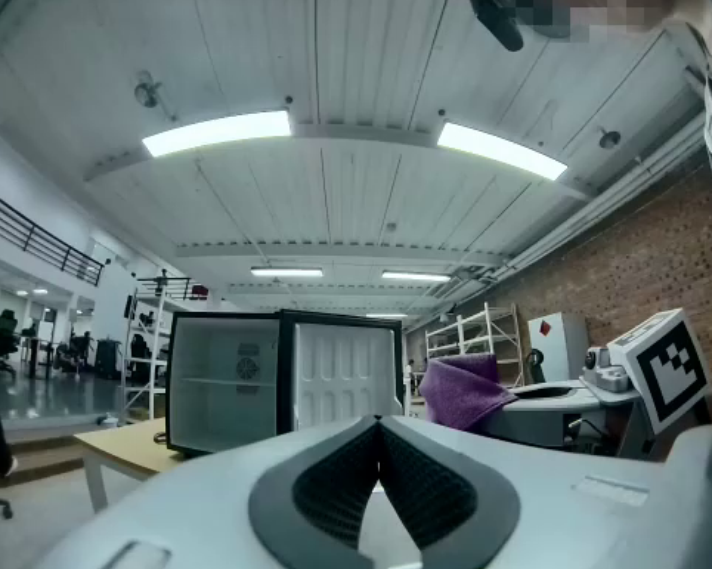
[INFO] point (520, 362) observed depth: 3.02m
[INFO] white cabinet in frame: true
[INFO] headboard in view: false
